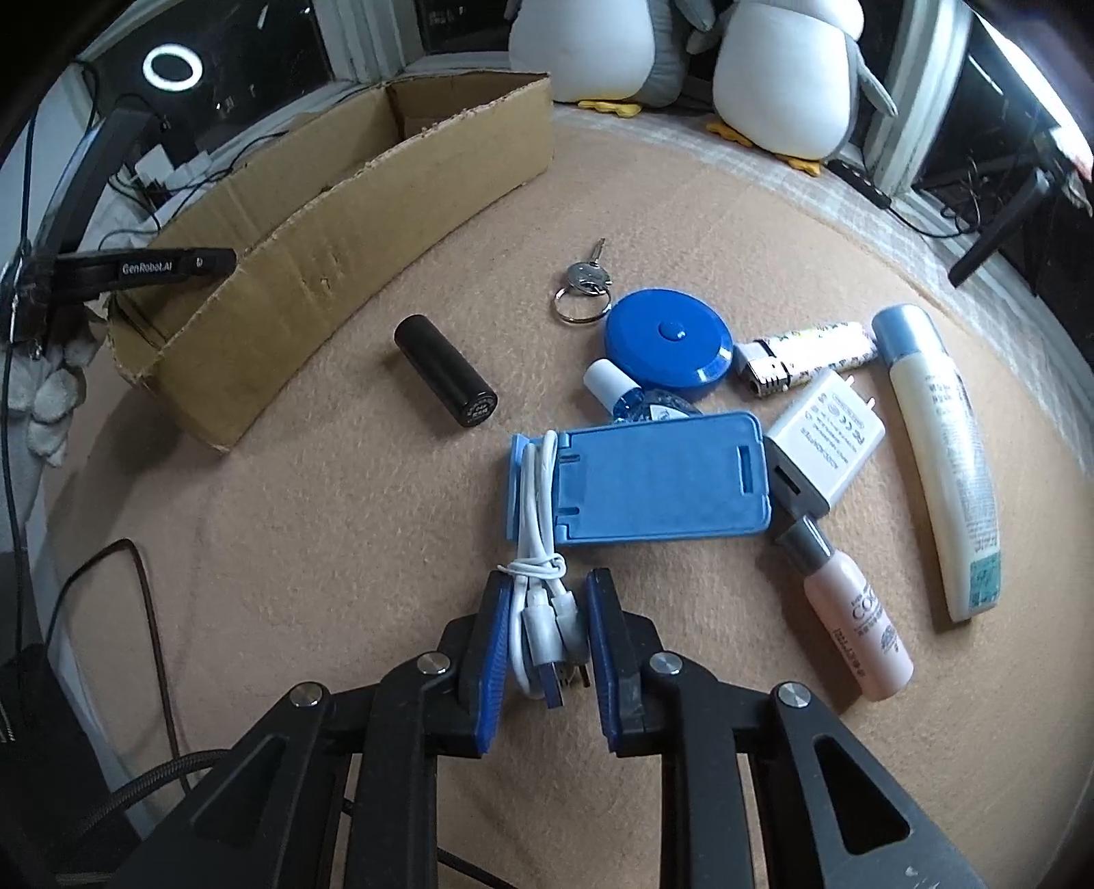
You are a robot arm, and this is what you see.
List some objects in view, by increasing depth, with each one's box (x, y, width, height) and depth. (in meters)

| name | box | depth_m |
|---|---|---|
| white power adapter | [764, 369, 121, 150] | 0.116 |
| brown cardboard box | [109, 72, 443, 379] | 0.118 |
| small blue bottle | [584, 359, 117, 64] | 0.137 |
| blue round tape measure | [604, 289, 129, 112] | 0.144 |
| silver key | [566, 238, 46, 58] | 0.172 |

